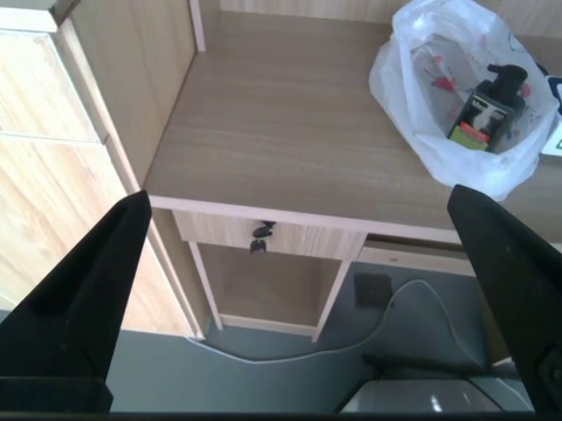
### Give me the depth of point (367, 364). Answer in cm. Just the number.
103.6

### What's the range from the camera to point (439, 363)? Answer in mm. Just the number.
1044

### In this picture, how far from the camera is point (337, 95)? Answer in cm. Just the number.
62.2

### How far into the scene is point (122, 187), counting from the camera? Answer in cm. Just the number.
45.8

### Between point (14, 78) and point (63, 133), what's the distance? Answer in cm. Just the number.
6.7

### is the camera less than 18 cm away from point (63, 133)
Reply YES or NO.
NO

